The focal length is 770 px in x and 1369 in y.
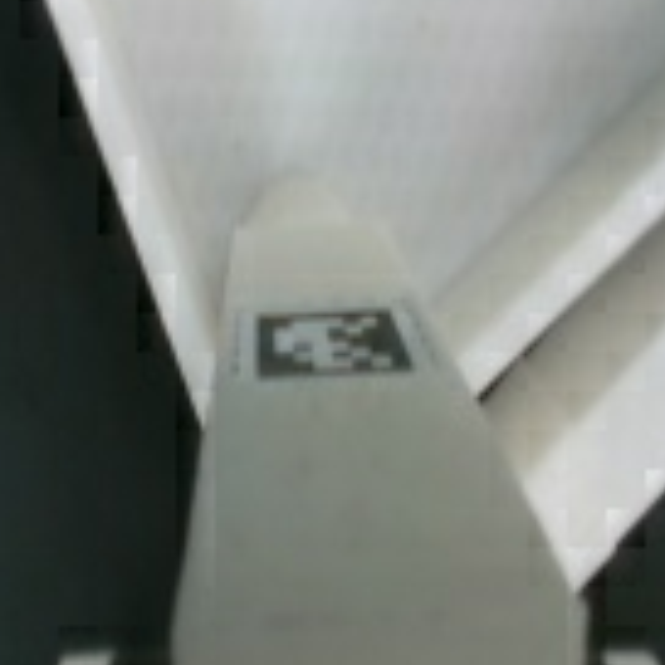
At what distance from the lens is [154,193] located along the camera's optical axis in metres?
0.160

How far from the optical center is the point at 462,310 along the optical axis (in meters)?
0.195

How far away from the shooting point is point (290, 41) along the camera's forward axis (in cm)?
18.0

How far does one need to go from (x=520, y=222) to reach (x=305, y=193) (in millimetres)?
55

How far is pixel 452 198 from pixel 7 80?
10.7 centimetres

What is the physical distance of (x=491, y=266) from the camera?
0.196 meters

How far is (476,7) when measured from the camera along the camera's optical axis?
0.186 meters

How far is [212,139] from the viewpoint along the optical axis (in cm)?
18.1

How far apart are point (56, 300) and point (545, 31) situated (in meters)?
0.124

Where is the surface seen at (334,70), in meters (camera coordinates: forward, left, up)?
(0.183, -0.001, 0.035)

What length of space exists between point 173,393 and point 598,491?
10.2 cm

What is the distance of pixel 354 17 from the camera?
0.182 metres

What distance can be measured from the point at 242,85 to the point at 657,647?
0.145 meters

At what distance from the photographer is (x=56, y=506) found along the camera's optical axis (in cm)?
19.1

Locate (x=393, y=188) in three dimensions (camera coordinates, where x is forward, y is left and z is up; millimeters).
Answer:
(189, -15, 20)

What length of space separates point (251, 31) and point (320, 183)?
0.026m

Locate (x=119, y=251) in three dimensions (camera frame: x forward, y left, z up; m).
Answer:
(0.183, 0.051, 0.011)

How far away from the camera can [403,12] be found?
18.3 centimetres
